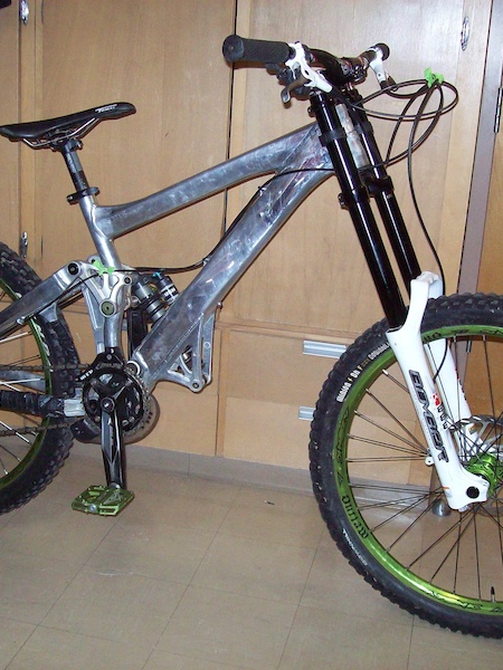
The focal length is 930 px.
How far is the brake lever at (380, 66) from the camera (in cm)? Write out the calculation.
Edge pixels: (377, 43), (386, 89)
Physical size ≈ 9.4 cm
Size in pixels = sqrt((386 - 377)^2 + (89 - 43)^2) = 47 px
Depth = focal length * physical size / size in pixels = 930 * 9.4 / 47 = 186.0 cm
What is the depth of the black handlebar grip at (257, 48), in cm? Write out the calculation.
Edge pixels: (221, 48), (292, 54)
Physical size ≈ 10.5 cm
Size in pixels = sqrt((292 - 221)^2 + (54 - 48)^2) = 71 px
Depth = focal length * physical size / size in pixels = 930 * 10.5 / 71 = 137.5 cm
